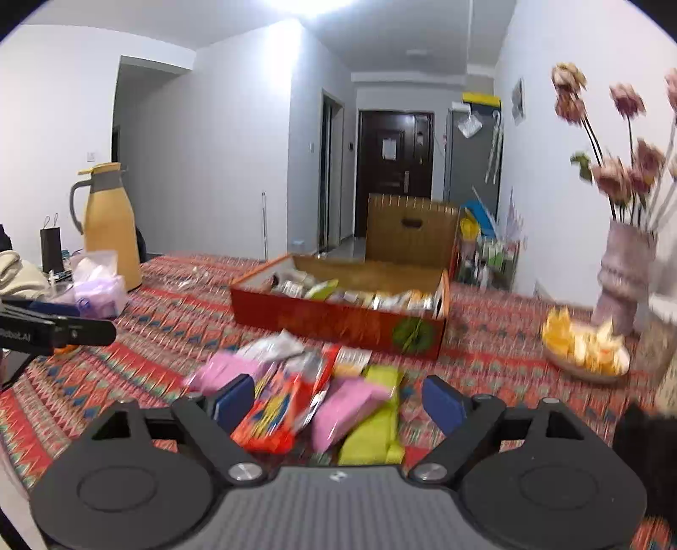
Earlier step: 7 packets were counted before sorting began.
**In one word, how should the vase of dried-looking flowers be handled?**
gently

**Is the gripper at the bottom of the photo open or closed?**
open

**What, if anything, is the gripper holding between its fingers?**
nothing

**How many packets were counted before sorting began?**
7 packets

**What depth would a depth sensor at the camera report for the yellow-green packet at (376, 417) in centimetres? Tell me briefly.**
Maybe 28.5 centimetres.

